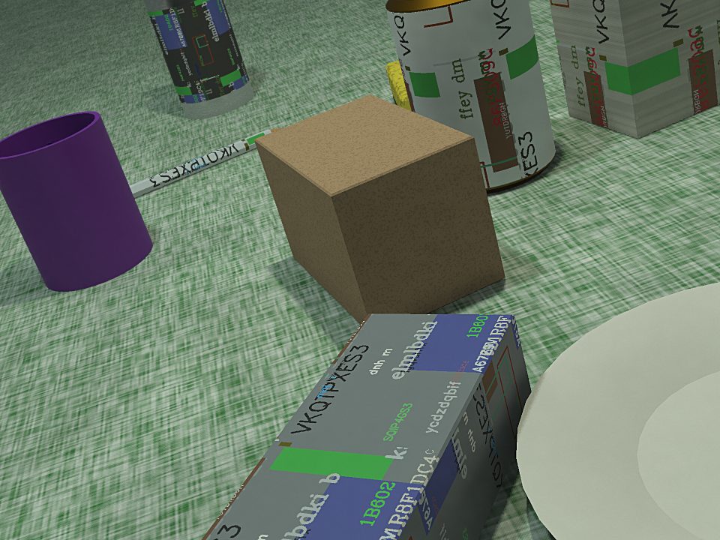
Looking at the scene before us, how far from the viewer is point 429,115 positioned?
1.617 ft

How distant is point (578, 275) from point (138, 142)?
50.1cm

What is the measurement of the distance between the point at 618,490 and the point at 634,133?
0.29 meters

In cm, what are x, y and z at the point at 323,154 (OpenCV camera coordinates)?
(-1.6, -5.2, 41.6)

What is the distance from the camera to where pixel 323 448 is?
0.27 meters

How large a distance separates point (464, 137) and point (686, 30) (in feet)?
0.63

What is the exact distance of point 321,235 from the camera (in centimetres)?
41.4

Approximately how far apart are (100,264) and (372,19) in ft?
1.79

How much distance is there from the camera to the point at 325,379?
12.07 inches

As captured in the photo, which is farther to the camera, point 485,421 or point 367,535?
point 485,421

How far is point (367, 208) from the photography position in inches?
14.91

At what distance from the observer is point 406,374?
11.67 inches

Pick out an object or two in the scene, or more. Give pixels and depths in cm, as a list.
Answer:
- pencil (196, 165): 67.2 cm
- box (383, 207): 38.1 cm

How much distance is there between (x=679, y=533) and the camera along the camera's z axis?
25.5 cm

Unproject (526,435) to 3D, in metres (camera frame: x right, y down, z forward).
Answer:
(0.053, 0.052, 0.292)

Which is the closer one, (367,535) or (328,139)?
(367,535)

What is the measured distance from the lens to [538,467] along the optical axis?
0.28m

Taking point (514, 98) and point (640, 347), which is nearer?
point (640, 347)
